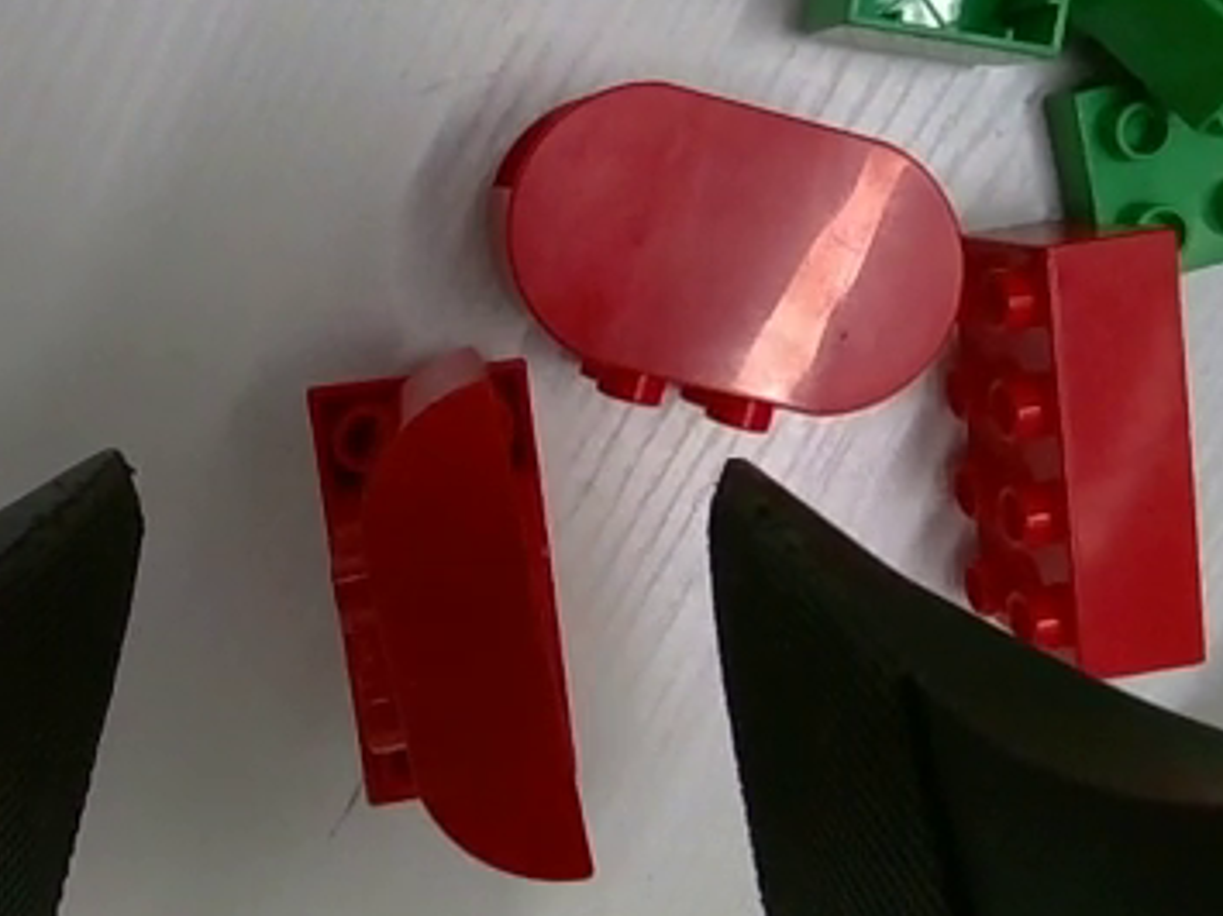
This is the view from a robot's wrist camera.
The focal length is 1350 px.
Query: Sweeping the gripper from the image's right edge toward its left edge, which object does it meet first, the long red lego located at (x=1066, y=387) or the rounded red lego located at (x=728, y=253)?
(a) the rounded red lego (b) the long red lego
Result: b
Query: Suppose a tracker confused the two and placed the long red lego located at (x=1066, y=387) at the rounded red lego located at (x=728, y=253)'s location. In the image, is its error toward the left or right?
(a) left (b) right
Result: a
